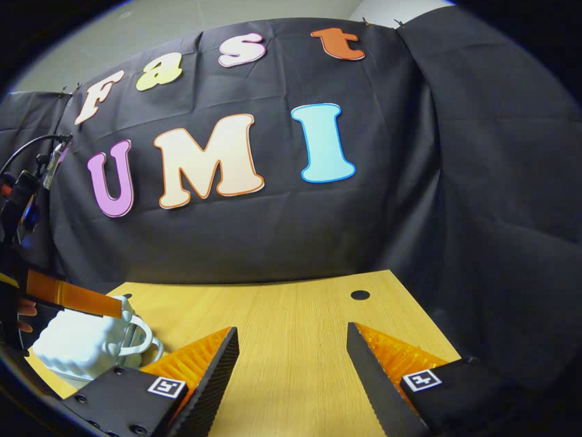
Prompt: Say whether the spot at pixel (430, 263) sits closer to the lens than the spot at pixel (124, 358) does. (Y/N)
Response: N

Prompt: What is the depth value of the spot at pixel (375, 105)?
Response: ~63 cm

Prompt: I'd like the distance from the camera to the spot at pixel (113, 243).
Response: ~70 cm

Prompt: Quick check: how far is the spot at pixel (113, 243) from the spot at pixel (430, 263)?
Response: ~127 cm

Prompt: How far away does the spot at pixel (308, 131) sit from the point where this was shot?
Response: ~65 cm

Prompt: Can you tell how far the spot at pixel (309, 269) is from the camera?
Response: ~71 cm

Prompt: How far does the spot at pixel (392, 149) lie from the point of view of this shot?
Response: ~64 cm

Prompt: Q: distance between the spot at pixel (392, 149) and the spot at pixel (308, 131)?
Response: ~28 cm

